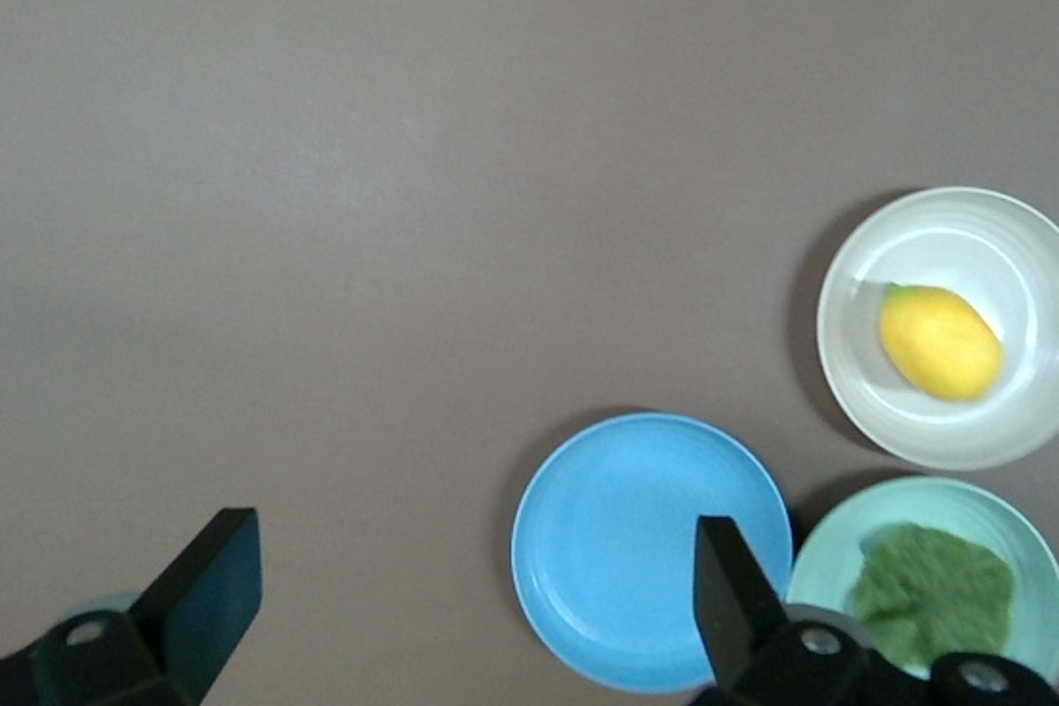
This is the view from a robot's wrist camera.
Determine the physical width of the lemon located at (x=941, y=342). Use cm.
6.3 cm
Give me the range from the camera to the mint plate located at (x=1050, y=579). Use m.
0.521 m
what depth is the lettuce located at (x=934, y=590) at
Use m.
0.528 m
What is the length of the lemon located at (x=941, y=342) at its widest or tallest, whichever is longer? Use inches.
3.7 in
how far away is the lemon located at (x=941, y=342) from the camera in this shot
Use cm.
49.5 cm
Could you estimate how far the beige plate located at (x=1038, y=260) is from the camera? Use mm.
525 mm
